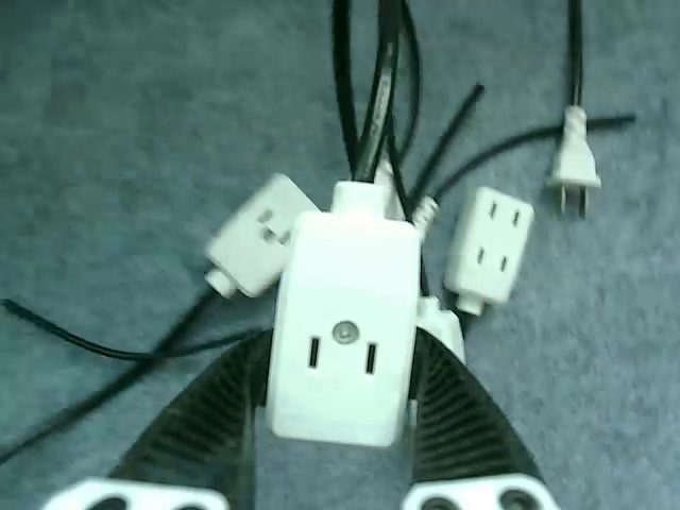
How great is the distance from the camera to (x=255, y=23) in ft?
0.682

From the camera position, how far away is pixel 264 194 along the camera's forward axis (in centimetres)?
20.2

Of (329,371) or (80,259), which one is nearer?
(329,371)

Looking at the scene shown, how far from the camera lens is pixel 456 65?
234 mm

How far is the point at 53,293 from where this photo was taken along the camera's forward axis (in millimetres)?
193

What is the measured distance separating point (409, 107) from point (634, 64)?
0.424ft

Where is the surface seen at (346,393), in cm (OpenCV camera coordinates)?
(-0.1, 3.2, 11.0)

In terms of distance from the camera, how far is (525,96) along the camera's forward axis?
0.238m

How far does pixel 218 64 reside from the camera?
205 mm

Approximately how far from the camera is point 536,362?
23.2cm

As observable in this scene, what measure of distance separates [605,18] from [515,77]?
65mm

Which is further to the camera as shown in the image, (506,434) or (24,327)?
(24,327)

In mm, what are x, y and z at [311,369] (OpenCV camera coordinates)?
(-9, 26, 110)

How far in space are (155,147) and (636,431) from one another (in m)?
0.264

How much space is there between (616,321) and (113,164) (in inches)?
9.70

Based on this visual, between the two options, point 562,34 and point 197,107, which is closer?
point 197,107

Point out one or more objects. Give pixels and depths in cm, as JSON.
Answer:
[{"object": "loose two-prong plug", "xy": [574, 159], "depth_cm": 22.8}, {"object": "white outlet block", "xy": [342, 320], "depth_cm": 11.2}, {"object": "double-socket outlet", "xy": [489, 244], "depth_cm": 21.0}]

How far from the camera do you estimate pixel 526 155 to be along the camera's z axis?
23.7 cm
